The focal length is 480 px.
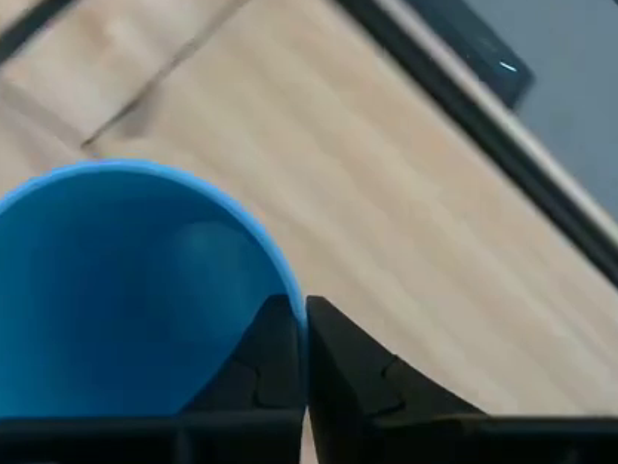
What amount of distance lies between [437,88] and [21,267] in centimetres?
34.6

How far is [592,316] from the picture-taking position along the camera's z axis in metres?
0.361

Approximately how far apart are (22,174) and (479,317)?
1.174 ft

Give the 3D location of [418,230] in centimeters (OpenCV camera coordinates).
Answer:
(7.6, -0.1, 34.8)

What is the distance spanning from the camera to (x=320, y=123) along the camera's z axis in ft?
1.135

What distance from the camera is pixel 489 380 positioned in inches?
13.60

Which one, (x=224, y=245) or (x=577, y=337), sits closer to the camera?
(x=224, y=245)

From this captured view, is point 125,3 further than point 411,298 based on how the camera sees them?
Yes

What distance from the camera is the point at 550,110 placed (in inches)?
55.42

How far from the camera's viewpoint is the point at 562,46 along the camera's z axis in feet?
4.689

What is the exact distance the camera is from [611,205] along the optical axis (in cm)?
141.2

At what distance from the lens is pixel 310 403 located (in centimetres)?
9.1

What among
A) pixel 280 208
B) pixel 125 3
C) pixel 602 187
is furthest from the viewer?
pixel 602 187

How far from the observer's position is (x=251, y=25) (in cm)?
34.9

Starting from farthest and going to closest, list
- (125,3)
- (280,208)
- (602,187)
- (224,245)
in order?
(602,187) → (125,3) → (280,208) → (224,245)

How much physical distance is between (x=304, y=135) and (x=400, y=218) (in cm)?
9.0

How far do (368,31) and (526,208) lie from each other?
7.04 inches

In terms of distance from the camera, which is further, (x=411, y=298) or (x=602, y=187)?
(x=602, y=187)

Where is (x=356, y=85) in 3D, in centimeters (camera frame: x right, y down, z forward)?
(3.3, -10.6, 35.2)

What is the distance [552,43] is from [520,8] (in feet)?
0.441

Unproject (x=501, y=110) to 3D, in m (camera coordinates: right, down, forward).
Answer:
(0.154, -0.098, 0.403)

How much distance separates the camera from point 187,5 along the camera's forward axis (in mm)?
387

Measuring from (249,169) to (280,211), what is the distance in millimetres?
37
